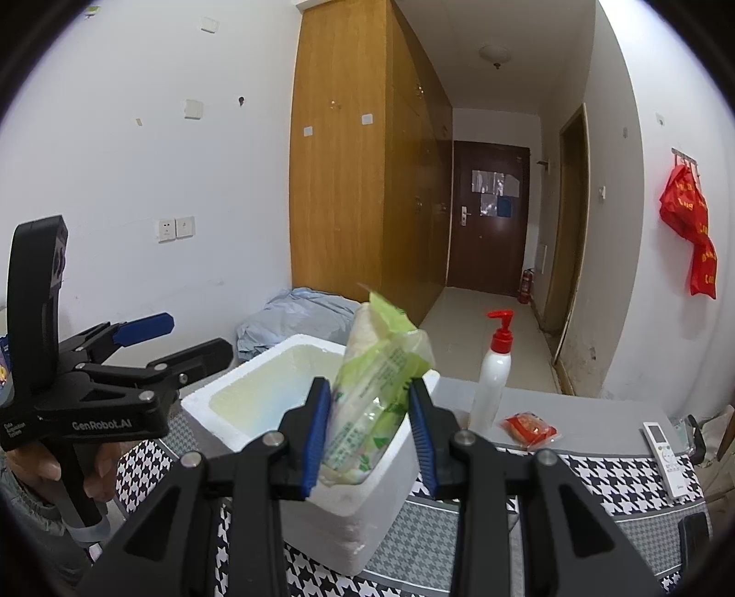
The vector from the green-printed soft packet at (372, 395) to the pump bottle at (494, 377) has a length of 27.1 cm.
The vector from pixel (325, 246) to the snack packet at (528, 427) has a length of 139.3 cm.
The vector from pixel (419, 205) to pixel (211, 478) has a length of 212.2 cm.
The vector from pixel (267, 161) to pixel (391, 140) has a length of 66.8 cm.
